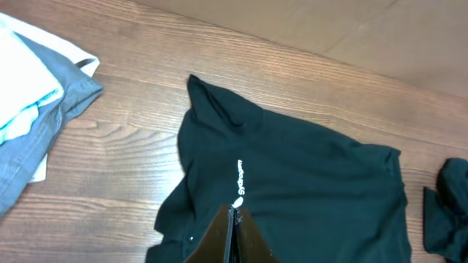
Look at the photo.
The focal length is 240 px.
In the left-right direction, the fabric seen at column 316, row 181 is displaced from the claw by 17.1 cm to the right.
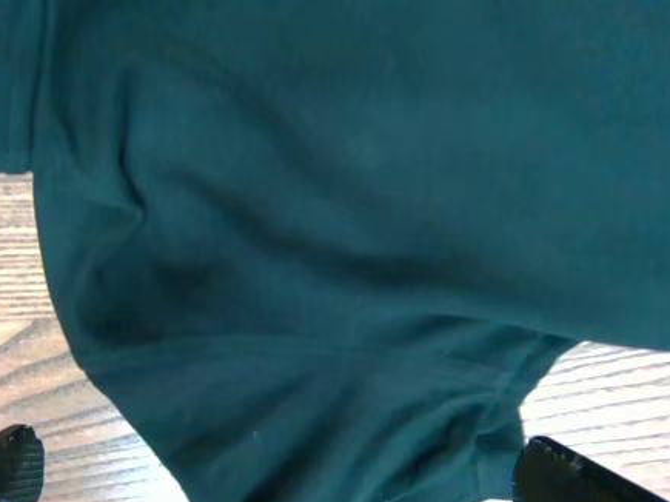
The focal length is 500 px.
In the left-right direction, the fabric seen at column 381, row 193 is displaced from the claw by 4.0 cm to the right.
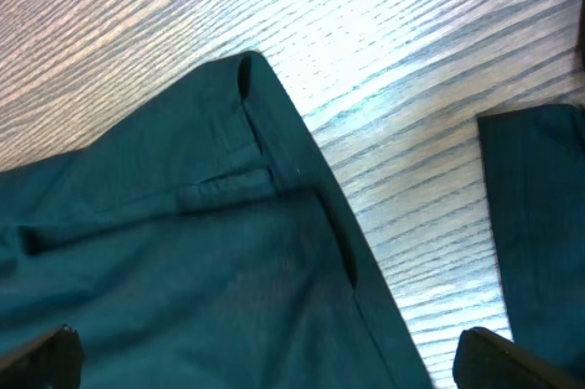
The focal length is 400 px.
In the left-right direction, the dark cloth seen at column 575, row 165 is displaced from the claw by 14.4 cm to the right.
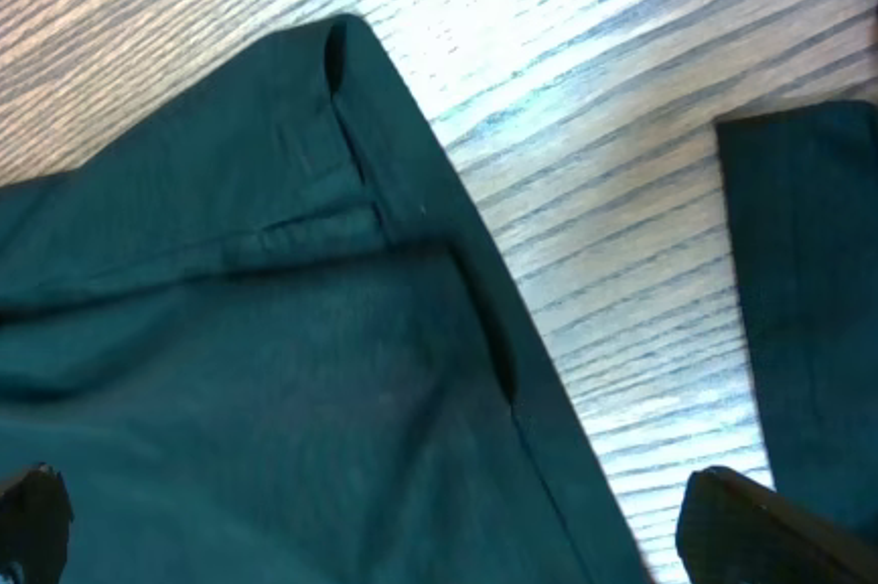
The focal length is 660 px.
In the left-right direction, the dark cloth seen at column 209, row 321 is displaced from the claw by 6.6 cm to the left.
